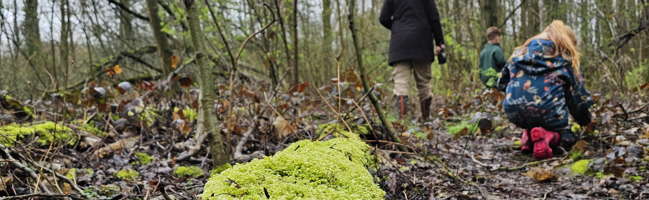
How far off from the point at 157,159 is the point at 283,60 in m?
7.66

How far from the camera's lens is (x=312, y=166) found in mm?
1290

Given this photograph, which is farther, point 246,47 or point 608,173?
point 246,47

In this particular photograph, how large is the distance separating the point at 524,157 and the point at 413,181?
2.12 metres

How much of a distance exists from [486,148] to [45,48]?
27.8 ft

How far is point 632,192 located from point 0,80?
707 centimetres

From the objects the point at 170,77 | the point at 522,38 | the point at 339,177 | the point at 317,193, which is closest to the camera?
the point at 317,193

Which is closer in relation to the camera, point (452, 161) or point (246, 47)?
point (452, 161)

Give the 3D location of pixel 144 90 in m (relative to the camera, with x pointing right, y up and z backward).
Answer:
(-2.97, 0.16, -5.91)

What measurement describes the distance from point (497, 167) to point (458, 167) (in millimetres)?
551

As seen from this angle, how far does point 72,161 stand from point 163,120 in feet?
4.34

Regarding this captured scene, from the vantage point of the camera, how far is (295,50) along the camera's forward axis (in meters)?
4.98

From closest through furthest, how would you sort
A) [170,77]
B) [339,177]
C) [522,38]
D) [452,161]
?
[339,177]
[452,161]
[170,77]
[522,38]

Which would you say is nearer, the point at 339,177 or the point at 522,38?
the point at 339,177

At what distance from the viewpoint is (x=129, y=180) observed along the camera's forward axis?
2.51m

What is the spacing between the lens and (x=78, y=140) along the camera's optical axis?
3.18 meters

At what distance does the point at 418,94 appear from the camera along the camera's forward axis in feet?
17.8

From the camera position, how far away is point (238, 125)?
143 inches

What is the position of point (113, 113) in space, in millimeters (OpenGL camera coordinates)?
(-2252, -146, -3818)

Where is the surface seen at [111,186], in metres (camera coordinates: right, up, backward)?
(-1.42, -0.58, -2.39)

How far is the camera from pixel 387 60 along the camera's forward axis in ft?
30.9

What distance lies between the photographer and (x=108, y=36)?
348 inches

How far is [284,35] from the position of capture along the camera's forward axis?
4270mm
